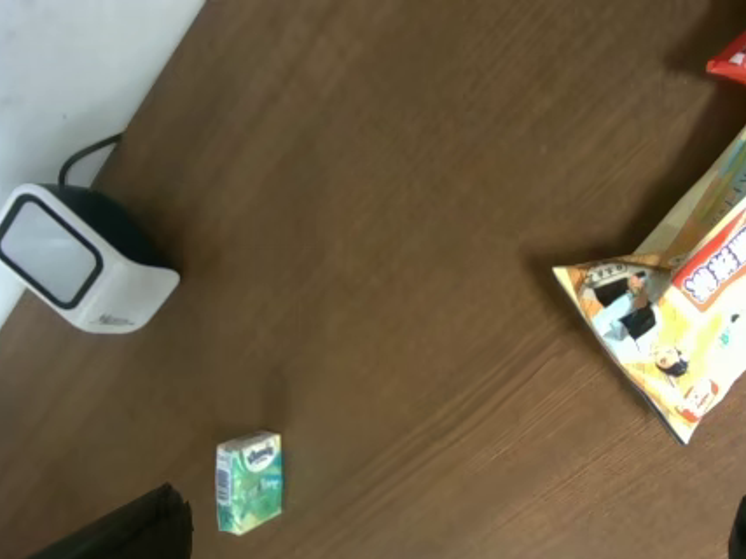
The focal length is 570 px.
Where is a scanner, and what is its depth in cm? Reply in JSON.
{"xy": [70, 262], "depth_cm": 47.1}
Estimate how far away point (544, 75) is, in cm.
39.1
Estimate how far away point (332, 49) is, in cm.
44.4
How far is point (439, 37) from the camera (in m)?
0.414
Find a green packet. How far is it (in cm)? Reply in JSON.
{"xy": [250, 484], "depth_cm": 47.3}
